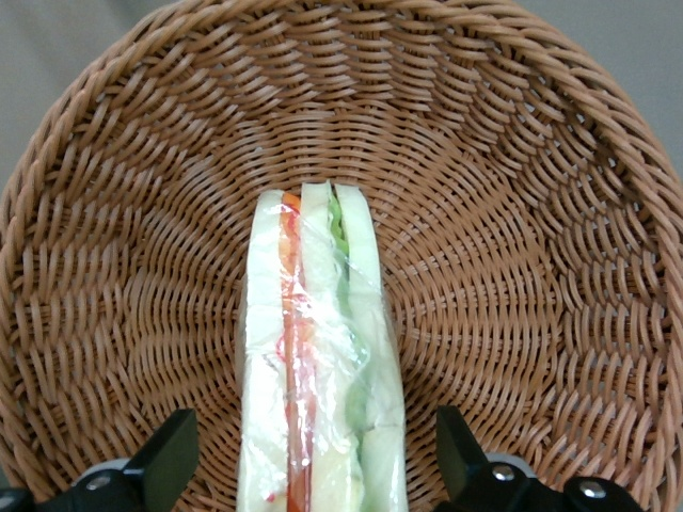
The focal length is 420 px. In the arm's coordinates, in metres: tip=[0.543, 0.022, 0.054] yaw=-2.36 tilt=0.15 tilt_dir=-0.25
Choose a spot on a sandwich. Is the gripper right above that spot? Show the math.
Sandwich: at (320, 362)
Spot straight below the gripper: (314, 394)
Error right in the picture ~ 0.006 m
Error up in the picture ~ 0.021 m
Picture right, in the arm's axes = (cos(yaw), sin(yaw)) = (cos(-2.36), sin(-2.36)) = (-0.710, -0.704)
Picture up, in the arm's axes = (-sin(yaw), cos(yaw)) = (0.704, -0.710)
Move = error right * picture right + error up * picture up = 0.006 * (-0.710, -0.704) + 0.021 * (0.704, -0.710) = (0.011, -0.019) m
Target = tip + move = (0.543, 0.022) + (0.011, -0.019) = (0.554, 0.003) m
Length of the move = sqrt(0.011**2 + (-0.019)**2) = 0.022 m
Lined up (within 0.02 m)? 0.022 >= 0.02, so no
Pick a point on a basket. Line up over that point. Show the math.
Basket: at (556, 245)
Spot straight below the gripper: (314, 394)
Error right in the picture ~ 0.109 m
Error up in the picture ~ 0.058 m
Picture right, in the arm's axes = (cos(yaw), sin(yaw)) = (cos(-2.36), sin(-2.36)) = (-0.710, -0.704)
Picture up, in the arm's axes = (-sin(yaw), cos(yaw)) = (0.704, -0.710)
Move = error right * picture right + error up * picture up = 0.109 * (-0.710, -0.704) + 0.058 * (0.704, -0.710) = (-0.037, -0.118) m
Target = tip + move = (0.543, 0.022) + (-0.037, -0.118) = (0.506, -0.096) m
Length of the move = sqrt((-0.037)**2 + (-0.118)**2) = 0.124 m
Already lined up (within 0.02 m)? 0.124 >= 0.02, so no
